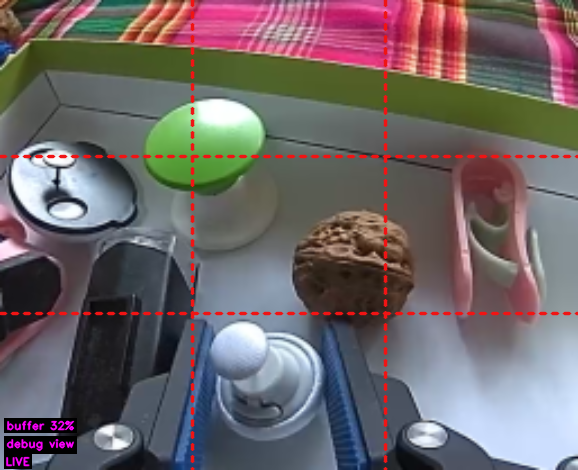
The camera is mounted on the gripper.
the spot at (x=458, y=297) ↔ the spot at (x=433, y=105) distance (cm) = 5.5
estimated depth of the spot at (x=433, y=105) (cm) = 14.3
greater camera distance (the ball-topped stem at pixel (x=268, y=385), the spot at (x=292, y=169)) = spot at (x=292, y=169)
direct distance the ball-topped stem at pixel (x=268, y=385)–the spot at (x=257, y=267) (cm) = 4.8
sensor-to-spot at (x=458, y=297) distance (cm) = 12.4
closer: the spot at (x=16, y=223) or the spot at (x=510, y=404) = spot at (x=510, y=404)
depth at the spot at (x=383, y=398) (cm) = 9.2
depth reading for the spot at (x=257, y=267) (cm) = 14.9
